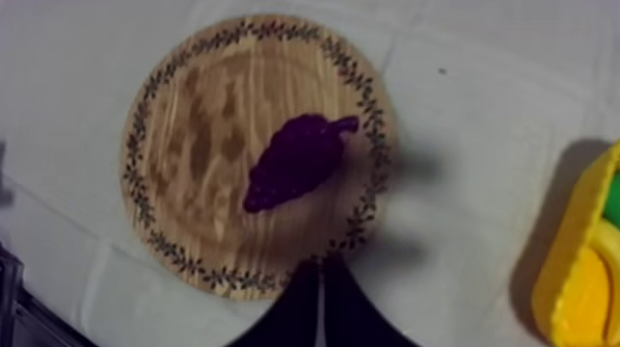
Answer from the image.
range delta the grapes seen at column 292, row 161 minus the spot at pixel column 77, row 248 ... -7.4 cm
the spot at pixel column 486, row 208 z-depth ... 36.8 cm
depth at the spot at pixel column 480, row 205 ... 36.9 cm
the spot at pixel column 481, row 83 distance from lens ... 38.8 cm
